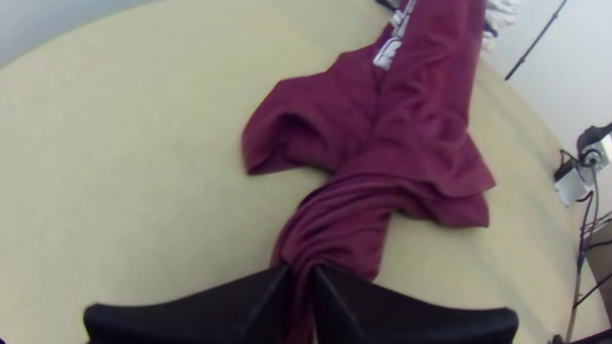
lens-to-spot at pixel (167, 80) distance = 0.250 meters
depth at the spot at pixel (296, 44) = 0.349 meters
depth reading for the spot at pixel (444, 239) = 0.230 meters
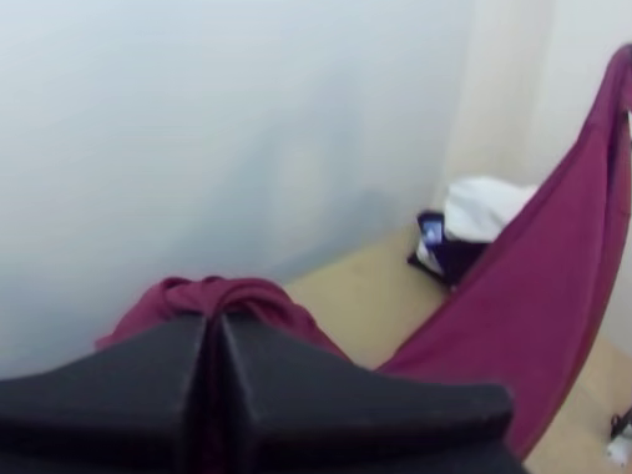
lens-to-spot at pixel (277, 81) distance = 0.694 meters
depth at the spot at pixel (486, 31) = 1.171 meters
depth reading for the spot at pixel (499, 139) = 1.609 meters
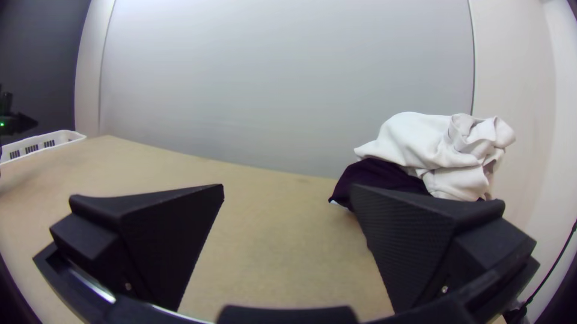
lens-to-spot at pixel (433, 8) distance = 0.512 meters
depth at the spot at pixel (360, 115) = 0.634 meters
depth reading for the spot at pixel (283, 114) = 0.674 meters
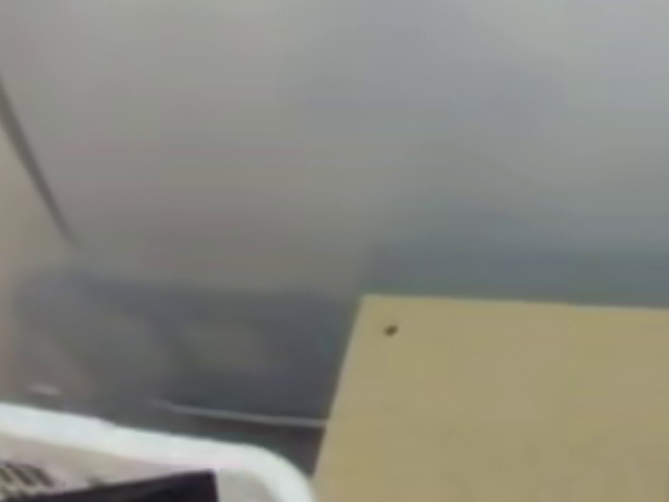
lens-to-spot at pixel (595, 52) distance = 0.465 meters
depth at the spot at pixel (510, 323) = 0.459 meters
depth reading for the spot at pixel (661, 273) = 0.585 meters
